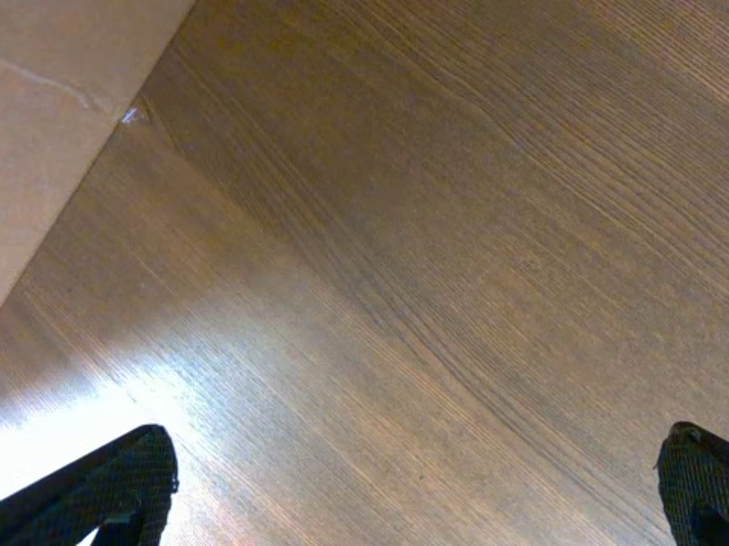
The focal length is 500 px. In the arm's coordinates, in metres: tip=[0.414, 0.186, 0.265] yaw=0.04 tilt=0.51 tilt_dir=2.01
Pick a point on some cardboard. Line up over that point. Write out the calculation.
Cardboard: pixel (44, 61)
Going straight down, the gripper lands at: (501, 324)
Gap right in the picture ≈ -0.332 m
Gap up in the picture ≈ 0.191 m
Picture right, in the arm's axes = (cos(yaw), sin(yaw)) = (cos(0.04), sin(0.04)) = (0.999, 0.040)
Picture up, in the arm's axes = (-sin(yaw), cos(yaw)) = (-0.040, 0.999)
Move = gap right × picture right + gap up × picture up = -0.332 × (0.999, 0.040) + 0.191 × (-0.040, 0.999) = (-0.339, 0.178) m
Goal = tip + move = (0.414, 0.186) + (-0.339, 0.178) = (0.075, 0.364) m
Distance to move = √((-0.339)² + 0.178²) = 0.383 m
Lined up to begin with (within 0.02 m)? 0.383 ≥ 0.02, so no
